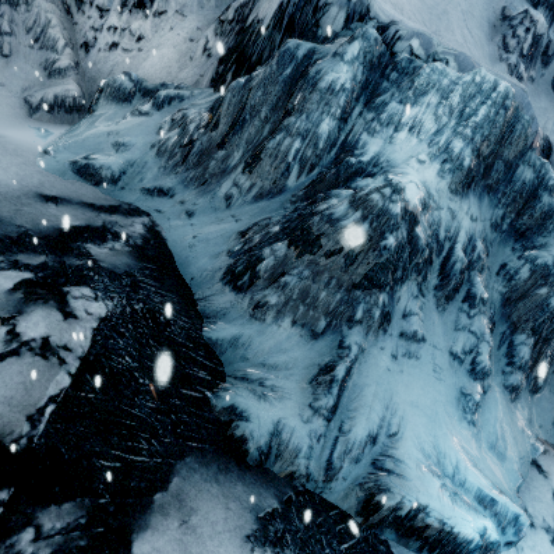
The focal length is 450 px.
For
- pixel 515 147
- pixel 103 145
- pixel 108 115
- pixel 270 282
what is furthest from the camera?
pixel 108 115

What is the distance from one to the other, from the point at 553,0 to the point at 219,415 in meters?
20.5

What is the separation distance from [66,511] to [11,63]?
1020 centimetres

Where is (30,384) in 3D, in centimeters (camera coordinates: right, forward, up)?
(-264, 501, -120)

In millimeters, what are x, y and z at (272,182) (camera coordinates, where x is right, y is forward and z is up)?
(-31, 9355, 1830)

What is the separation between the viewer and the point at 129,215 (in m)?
9.14

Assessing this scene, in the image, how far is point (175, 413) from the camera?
229 inches

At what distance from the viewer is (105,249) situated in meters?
7.75

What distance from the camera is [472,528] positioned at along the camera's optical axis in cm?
585

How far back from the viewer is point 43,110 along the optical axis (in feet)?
36.2

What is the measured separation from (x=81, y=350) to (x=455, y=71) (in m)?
8.51

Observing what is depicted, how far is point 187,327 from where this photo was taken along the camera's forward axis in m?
7.03

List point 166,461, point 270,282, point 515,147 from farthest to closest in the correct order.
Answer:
point 515,147 > point 270,282 > point 166,461

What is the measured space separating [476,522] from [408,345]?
10.2ft

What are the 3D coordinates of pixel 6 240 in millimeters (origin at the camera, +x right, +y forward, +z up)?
(-3964, 7214, 463)

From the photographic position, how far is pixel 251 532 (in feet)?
16.7

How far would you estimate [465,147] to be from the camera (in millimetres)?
8890

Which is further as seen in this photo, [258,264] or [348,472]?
[258,264]

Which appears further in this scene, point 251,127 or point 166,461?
point 251,127

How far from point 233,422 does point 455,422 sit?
13.6 ft

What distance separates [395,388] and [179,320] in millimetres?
3770

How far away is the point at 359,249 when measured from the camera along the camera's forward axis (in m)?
7.39

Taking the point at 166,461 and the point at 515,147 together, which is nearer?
the point at 166,461
